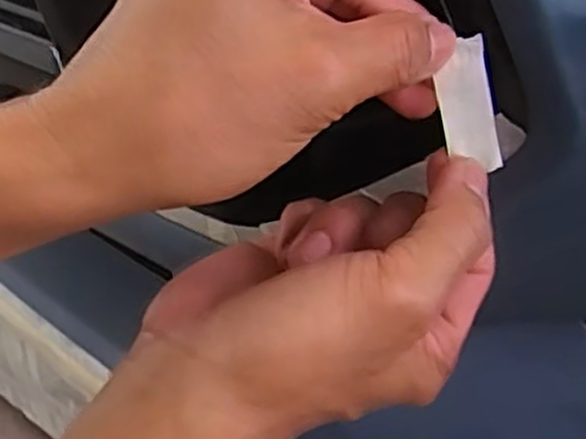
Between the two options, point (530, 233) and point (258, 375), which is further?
point (530, 233)

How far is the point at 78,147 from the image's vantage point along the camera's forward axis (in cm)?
20.2

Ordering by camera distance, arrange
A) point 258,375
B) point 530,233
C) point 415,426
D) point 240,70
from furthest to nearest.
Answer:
point 415,426, point 530,233, point 258,375, point 240,70

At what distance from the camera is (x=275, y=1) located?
8.16 inches

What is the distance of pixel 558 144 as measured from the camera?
0.887 feet

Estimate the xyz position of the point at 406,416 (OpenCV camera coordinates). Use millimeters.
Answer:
(67, 116, 454)

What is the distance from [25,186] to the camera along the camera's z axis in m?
0.20

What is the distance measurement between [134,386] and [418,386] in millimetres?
93

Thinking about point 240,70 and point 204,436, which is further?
point 204,436

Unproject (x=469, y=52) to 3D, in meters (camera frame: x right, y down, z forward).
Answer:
(0.058, -0.055, 0.256)

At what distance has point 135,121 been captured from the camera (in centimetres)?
19.9

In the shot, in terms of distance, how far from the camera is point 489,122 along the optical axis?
263 millimetres

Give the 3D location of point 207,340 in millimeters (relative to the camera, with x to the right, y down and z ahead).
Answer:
(-26, 37, 234)

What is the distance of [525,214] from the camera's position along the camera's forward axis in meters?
0.29

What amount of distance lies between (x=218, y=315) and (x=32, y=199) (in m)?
0.07

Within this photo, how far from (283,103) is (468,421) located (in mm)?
304

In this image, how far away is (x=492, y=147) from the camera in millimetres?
265

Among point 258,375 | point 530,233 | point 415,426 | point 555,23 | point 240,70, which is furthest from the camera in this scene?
point 415,426

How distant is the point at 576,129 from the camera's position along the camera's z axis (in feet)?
0.87

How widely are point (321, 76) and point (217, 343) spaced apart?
0.09 metres

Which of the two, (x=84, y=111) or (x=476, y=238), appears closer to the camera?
(x=84, y=111)

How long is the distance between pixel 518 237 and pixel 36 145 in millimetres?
187

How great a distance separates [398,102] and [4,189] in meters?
0.13
